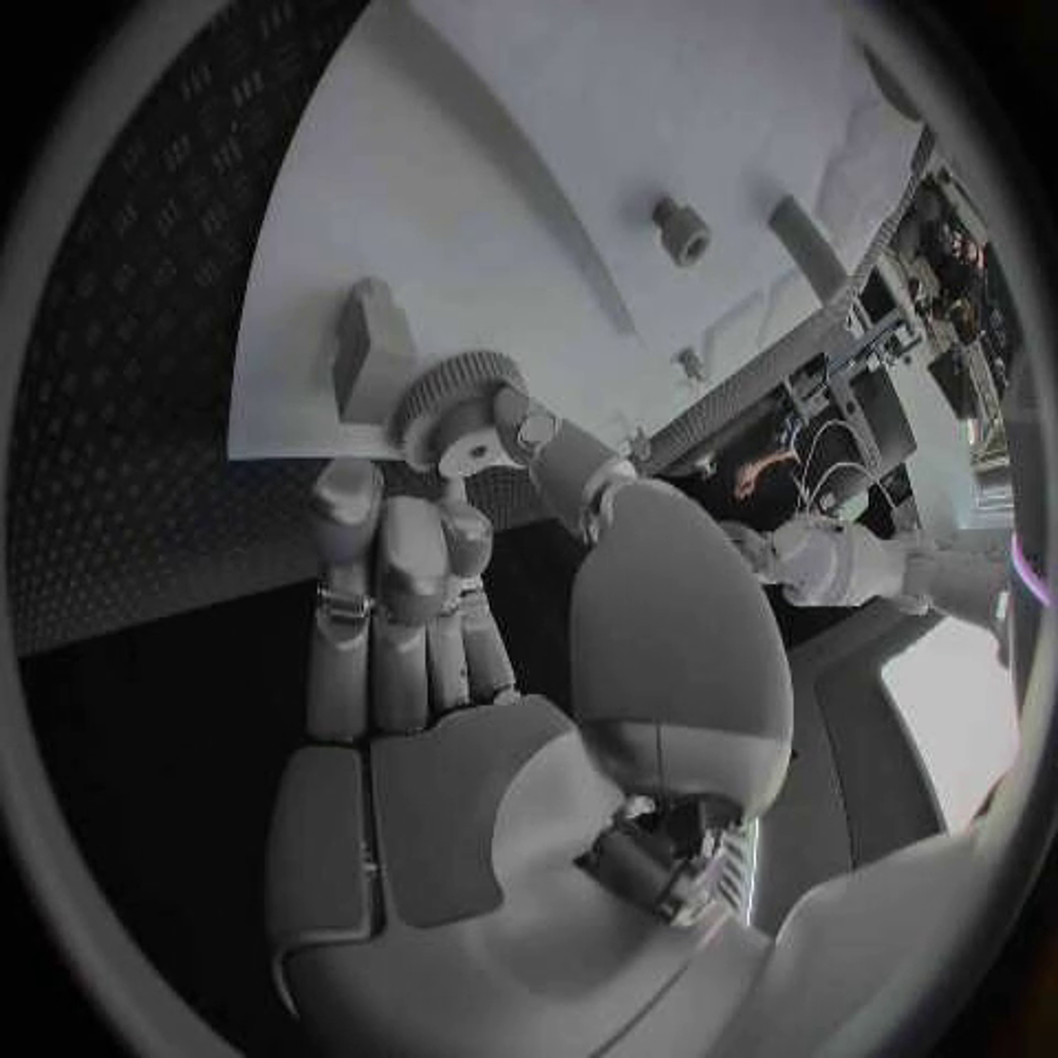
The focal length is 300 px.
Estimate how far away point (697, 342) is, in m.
0.18
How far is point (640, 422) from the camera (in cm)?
28.1
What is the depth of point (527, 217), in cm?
6.4
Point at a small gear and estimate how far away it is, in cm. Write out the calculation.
Position in the image: (474, 375)
Opposite edges: (401, 446), (500, 355)
Size in the image = sqrt((500 - 401)**2 + (446 - 355)**2) = 134 px
True size ~ 4.6 cm
Distance = focal length * true size / size in the image = 300 * 4.6 / 134 = 10.3 cm
